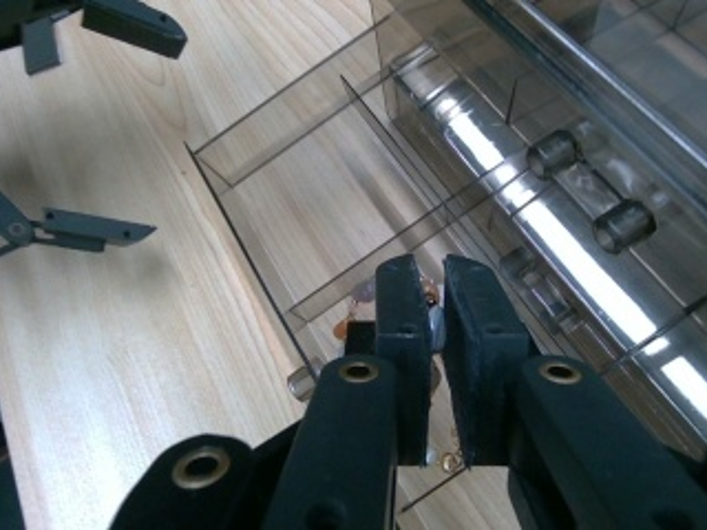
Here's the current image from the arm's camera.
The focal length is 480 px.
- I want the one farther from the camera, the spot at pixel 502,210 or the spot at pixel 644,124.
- The spot at pixel 502,210.
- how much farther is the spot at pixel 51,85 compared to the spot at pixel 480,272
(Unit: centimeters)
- 20.6 cm.
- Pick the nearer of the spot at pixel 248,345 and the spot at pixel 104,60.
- The spot at pixel 248,345.
